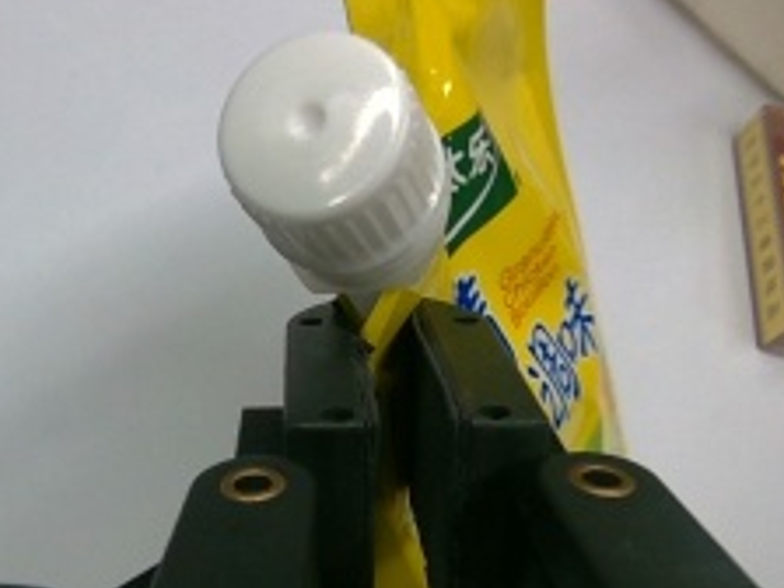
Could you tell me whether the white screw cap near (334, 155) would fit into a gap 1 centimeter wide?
nope
